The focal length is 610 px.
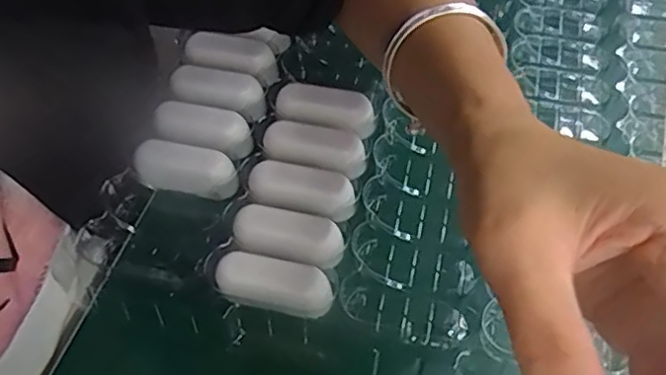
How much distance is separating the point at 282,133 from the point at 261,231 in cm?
6.8

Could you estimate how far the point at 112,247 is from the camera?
1.199 feet

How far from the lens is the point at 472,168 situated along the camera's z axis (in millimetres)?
212

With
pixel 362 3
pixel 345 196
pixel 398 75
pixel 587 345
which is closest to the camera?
pixel 587 345

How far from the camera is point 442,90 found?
0.843 ft

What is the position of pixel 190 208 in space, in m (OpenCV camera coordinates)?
(-0.090, 0.013, 0.385)

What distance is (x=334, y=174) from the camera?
364 mm

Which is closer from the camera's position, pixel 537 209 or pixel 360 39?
pixel 537 209

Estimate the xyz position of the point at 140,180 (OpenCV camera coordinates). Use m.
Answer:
(-0.120, -0.005, 0.383)

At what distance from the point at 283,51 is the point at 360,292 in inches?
7.14

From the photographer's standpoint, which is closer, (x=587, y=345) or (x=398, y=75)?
(x=587, y=345)

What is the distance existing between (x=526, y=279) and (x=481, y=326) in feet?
0.59

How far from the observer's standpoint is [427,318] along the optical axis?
34.0cm

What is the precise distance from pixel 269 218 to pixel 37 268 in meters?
0.12

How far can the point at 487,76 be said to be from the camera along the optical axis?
0.819ft

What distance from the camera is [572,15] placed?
0.46 m

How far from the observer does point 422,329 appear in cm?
33.6

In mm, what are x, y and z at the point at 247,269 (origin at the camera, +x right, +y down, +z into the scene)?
(-46, 45, 332)

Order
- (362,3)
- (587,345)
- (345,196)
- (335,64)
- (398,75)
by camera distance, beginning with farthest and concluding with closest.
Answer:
(335,64), (345,196), (362,3), (398,75), (587,345)

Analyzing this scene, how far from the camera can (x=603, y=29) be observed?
0.45 meters

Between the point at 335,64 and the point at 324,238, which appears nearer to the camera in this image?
the point at 324,238

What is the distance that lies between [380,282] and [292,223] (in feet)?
0.20

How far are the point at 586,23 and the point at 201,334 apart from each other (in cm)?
35.3
